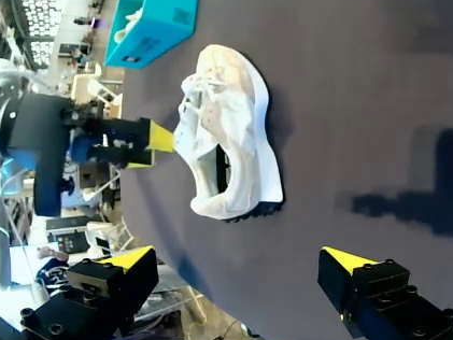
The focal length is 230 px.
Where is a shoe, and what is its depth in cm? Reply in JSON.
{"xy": [222, 109], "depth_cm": 27.8}
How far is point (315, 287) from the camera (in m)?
0.288
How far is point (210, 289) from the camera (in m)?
0.479
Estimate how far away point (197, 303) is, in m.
2.028
